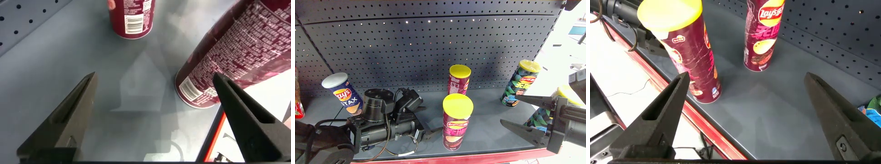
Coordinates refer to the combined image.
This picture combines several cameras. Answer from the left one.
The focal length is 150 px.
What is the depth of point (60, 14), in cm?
24.3
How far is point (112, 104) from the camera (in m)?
0.194
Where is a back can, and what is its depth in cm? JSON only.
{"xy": [132, 18], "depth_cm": 19.8}
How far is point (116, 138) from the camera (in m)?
0.178
